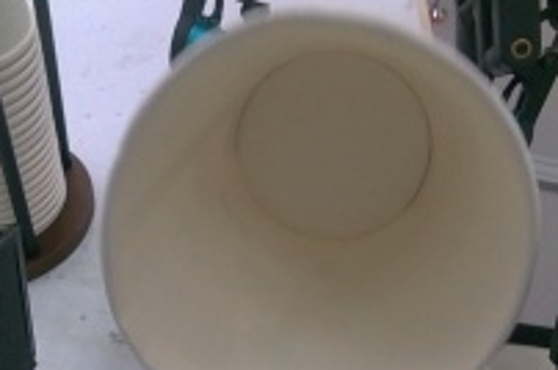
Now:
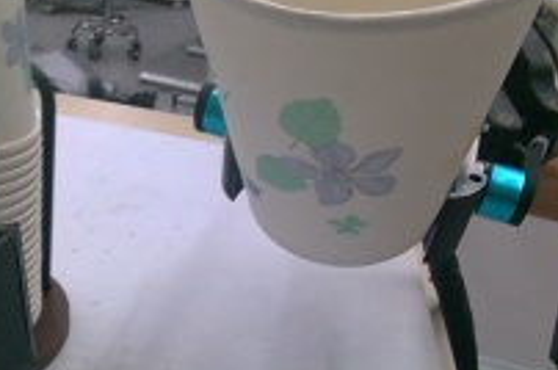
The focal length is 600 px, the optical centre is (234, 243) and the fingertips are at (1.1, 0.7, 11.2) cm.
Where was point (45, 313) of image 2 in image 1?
[70, 191]
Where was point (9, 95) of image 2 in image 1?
out of view
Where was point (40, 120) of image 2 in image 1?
[33, 13]
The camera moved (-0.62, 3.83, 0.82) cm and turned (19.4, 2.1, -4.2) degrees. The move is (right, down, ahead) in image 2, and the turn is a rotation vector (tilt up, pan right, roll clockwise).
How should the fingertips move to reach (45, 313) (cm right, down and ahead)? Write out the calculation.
Same point in image 1: (70, 191)
Lens distortion: small
Corrected for the turn = (70, 191) rotated by (-19.4, -2.1, 4.2) degrees = (38, 385)
Parallax in y = 385 - 313 = 72 px
Pixels from centre = 385 - 243 = 142 px
Depth = (focal length · move down - pixels from centre · move ahead) / parallax = (600 · 3.83 - 142 · 0.82) / 72 = (2298 - 116.44) / 72 = 2181.56 / 72 = 30.3 cm
Right of the camera = (x - centre x) · depth / focal length = (45 - 234) · 30.3 / 600 = -9.5 cm
Down from the camera = (y - centre y) · depth / focal length = (313 - 243) · 30.3 / 600 = 3.5 cm
From the fingertips = (right, down, depth) - fingertips = (-9.5, 3.5, 30.3) - (1.1, 0.7, 11.2) = (-10.6, 2.8, 19.1) cm
Is that point where the fingertips would close? no
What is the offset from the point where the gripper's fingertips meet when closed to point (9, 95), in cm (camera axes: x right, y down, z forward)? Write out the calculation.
Same point in image 1: out of view, so can't triangulate
Depth by eye ≈ 22.4 cm
Right of the camera = (x - centre x) · depth / focal length = (9 - 234) · 22.4 / 600 = -8.4 cm
Down from the camera = (y - centre y) · depth / focal length = (95 - 243) · 22.4 / 600 = -5.5 cm
From the fingertips = (right, down, depth) - fingertips = (-8.4, -5.5, 22.4) - (1.1, 0.7, 11.2) = (-9.5, -6.2, 11.2) cm
Is that point where the fingertips would close? no
